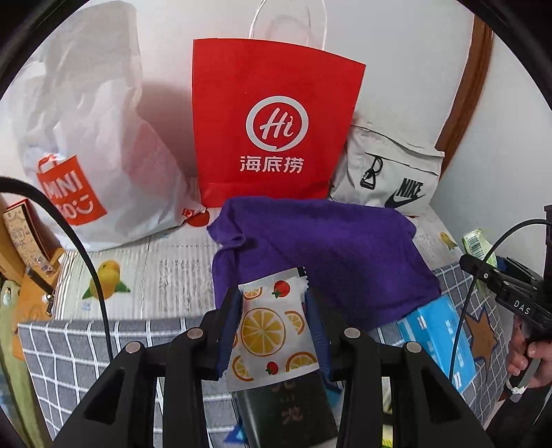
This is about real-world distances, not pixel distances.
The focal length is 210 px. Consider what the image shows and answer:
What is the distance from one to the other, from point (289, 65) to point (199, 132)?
0.146 metres

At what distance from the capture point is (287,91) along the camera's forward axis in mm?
218

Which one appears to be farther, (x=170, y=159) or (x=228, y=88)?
(x=170, y=159)

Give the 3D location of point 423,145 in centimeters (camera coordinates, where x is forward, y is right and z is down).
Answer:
(37.2, 36.0, -22.4)

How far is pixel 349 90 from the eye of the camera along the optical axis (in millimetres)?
224

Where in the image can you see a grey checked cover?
(69,348)

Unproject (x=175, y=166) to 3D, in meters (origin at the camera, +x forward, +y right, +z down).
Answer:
(0.276, -0.143, -0.107)

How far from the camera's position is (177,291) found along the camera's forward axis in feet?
0.826

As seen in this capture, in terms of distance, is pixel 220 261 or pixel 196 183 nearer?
pixel 220 261

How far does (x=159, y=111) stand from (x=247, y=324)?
0.395m

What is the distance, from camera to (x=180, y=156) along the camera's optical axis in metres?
0.377

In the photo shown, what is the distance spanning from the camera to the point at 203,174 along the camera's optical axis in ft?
0.991

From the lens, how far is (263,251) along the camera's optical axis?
11.58 inches

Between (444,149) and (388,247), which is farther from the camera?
(444,149)

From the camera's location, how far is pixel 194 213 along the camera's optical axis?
33.2 centimetres

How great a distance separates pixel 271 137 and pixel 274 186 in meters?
0.087

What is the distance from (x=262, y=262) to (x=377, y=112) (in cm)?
45.4

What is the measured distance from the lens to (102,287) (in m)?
0.223
